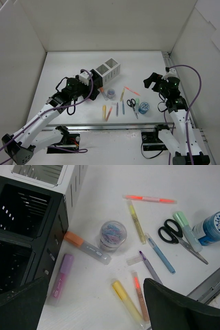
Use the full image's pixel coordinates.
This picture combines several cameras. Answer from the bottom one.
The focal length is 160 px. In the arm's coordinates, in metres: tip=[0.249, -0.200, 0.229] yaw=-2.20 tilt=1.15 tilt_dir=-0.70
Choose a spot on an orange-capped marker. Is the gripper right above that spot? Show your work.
Orange-capped marker: pixel (86, 247)
Spot straight below the gripper: (83, 294)
Gap right in the image ≈ 0.002 m
Gap up in the image ≈ 0.106 m
Image right, in the arm's axes = (cos(yaw), sin(yaw)) = (cos(-2.20), sin(-2.20)) = (-0.589, -0.808)
Image up, in the arm's axes = (-sin(yaw), cos(yaw)) = (0.808, -0.589)
Move = gap right × image right + gap up × image up = 0.002 × (-0.589, -0.808) + 0.106 × (0.808, -0.589) = (0.084, -0.064) m
New position = tip + move = (0.249, -0.200) + (0.084, -0.064) = (0.333, -0.264) m
Distance to move = √(0.084² + (-0.064)²) = 0.106 m
Lined up (within 0.02 m)? 0.106 ≥ 0.02, so no
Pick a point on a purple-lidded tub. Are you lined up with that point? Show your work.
Purple-lidded tub: pixel (112, 236)
Spot straight below the gripper: (83, 294)
Gap right in the image ≈ 0.056 m
Gap up in the image ≈ 0.121 m
Image right, in the arm's axes = (cos(yaw), sin(yaw)) = (cos(-2.20), sin(-2.20)) = (-0.589, -0.808)
Image up, in the arm's axes = (-sin(yaw), cos(yaw)) = (0.808, -0.589)
Move = gap right × image right + gap up × image up = 0.056 × (-0.589, -0.808) + 0.121 × (0.808, -0.589) = (0.065, -0.117) m
New position = tip + move = (0.249, -0.200) + (0.065, -0.117) = (0.314, -0.317) m
Distance to move = √(0.065² + (-0.117)²) = 0.134 m
Lined up (within 0.02 m)? 0.134 ≥ 0.02, so no
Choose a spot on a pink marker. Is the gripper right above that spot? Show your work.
Pink marker: pixel (62, 278)
Spot straight below the gripper: (83, 294)
Gap right in the image ≈ -0.049 m
Gap up in the image ≈ 0.033 m
Image right, in the arm's axes = (cos(yaw), sin(yaw)) = (cos(-2.20), sin(-2.20)) = (-0.589, -0.808)
Image up, in the arm's axes = (-sin(yaw), cos(yaw)) = (0.808, -0.589)
Move = gap right × image right + gap up × image up = -0.049 × (-0.589, -0.808) + 0.033 × (0.808, -0.589) = (0.056, 0.020) m
New position = tip + move = (0.249, -0.200) + (0.056, 0.020) = (0.305, -0.180) m
Distance to move = √(0.056² + 0.020²) = 0.059 m
Lined up (within 0.02 m)? 0.059 ≥ 0.02, so no
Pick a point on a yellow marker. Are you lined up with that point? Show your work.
Yellow marker: pixel (126, 300)
Spot straight below the gripper: (83, 294)
Gap right in the image ≈ 0.092 m
Gap up in the image ≈ -0.013 m
Image right, in the arm's axes = (cos(yaw), sin(yaw)) = (cos(-2.20), sin(-2.20)) = (-0.589, -0.808)
Image up, in the arm's axes = (-sin(yaw), cos(yaw)) = (0.808, -0.589)
Move = gap right × image right + gap up × image up = 0.092 × (-0.589, -0.808) + (-0.013) × (0.808, -0.589) = (-0.065, -0.067) m
New position = tip + move = (0.249, -0.200) + (-0.065, -0.067) = (0.184, -0.267) m
Distance to move = √((-0.065)² + (-0.067)²) = 0.093 m
Lined up (within 0.02 m)? 0.093 ≥ 0.02, so no
